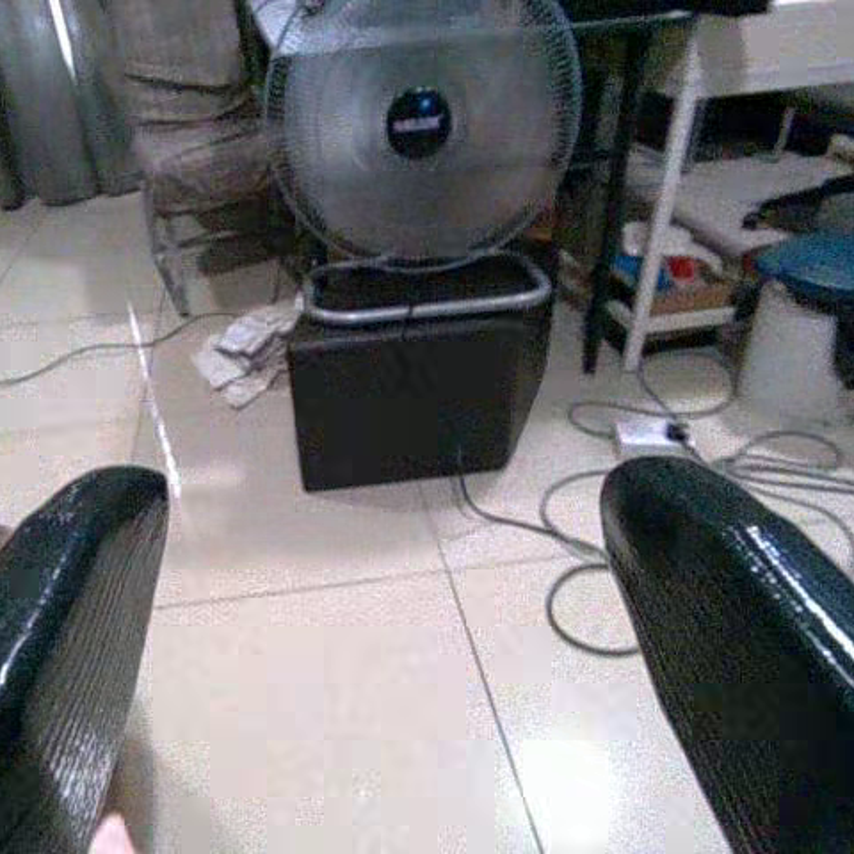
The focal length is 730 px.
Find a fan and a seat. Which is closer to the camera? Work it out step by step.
Fan: pixel (420, 120), depth ≈ 96.8 cm
Seat: pixel (16, 618), depth ≈ 6.5 cm
Comparison: 6.5 < 96.8
Answer: seat
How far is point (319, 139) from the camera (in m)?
1.017
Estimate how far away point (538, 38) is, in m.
0.945
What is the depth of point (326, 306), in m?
1.133
